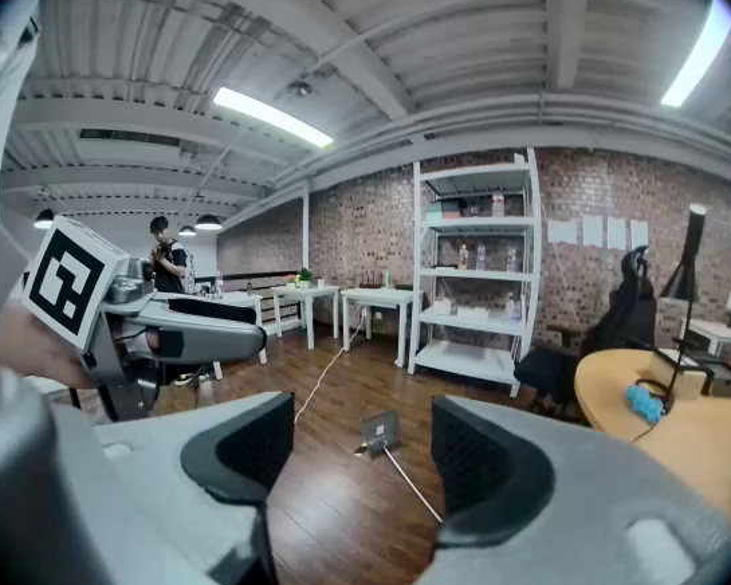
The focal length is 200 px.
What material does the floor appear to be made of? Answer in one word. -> Wood
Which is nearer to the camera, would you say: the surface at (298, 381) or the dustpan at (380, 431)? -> the dustpan at (380, 431)
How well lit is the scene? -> Brightly and evenly lit
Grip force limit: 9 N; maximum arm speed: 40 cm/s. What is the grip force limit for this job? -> The grip force limit is 9 N.
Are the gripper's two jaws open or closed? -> The gripper's jaws are open.
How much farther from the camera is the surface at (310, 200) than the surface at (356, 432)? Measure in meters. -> 2.02 m
